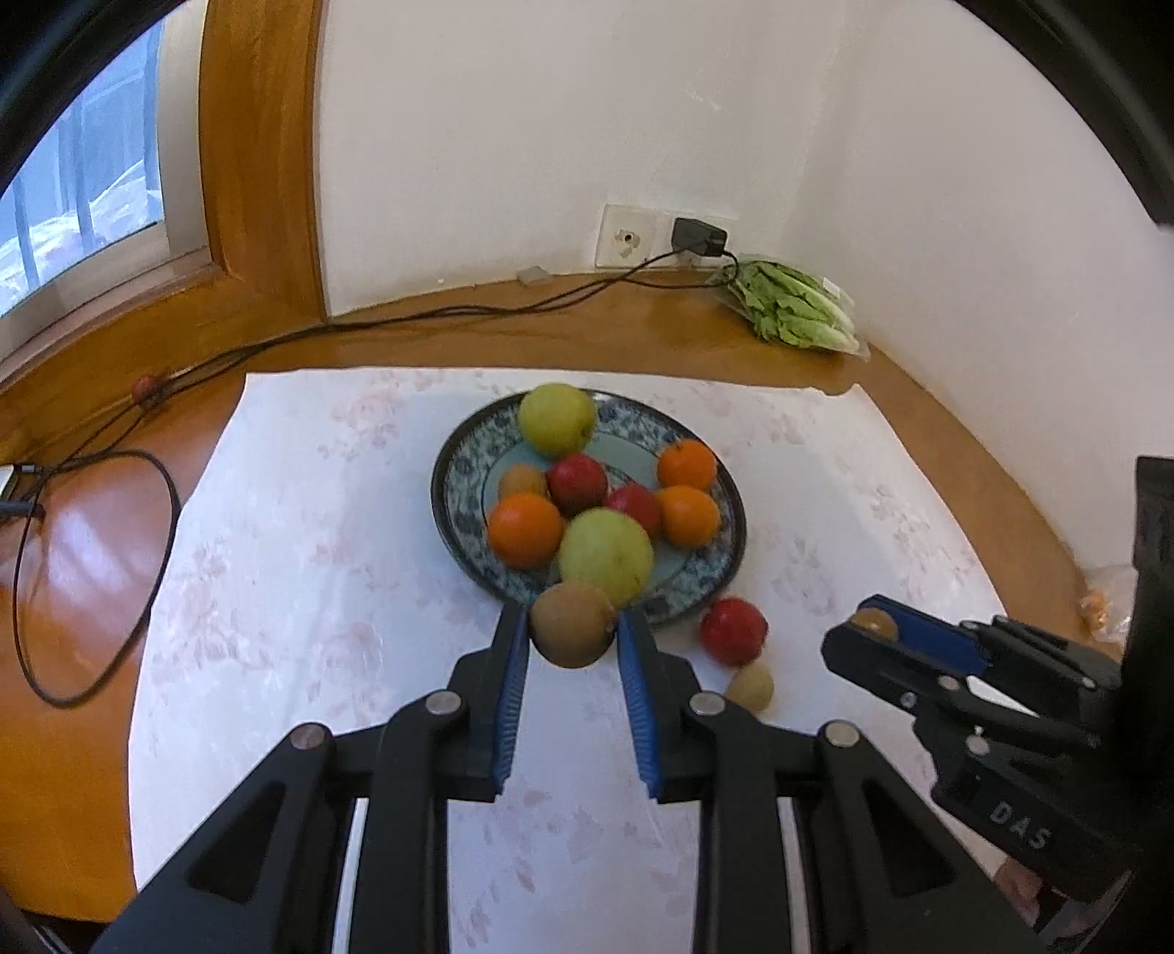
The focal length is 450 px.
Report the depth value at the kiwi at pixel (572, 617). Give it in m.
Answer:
0.114 metres
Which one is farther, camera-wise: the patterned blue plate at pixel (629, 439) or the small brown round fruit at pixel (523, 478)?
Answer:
the patterned blue plate
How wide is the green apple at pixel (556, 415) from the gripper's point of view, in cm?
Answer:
4.4 centimetres
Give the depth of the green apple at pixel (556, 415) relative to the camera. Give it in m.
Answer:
0.247 metres
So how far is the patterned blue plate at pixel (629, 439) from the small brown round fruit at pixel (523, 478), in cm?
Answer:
9.7 centimetres
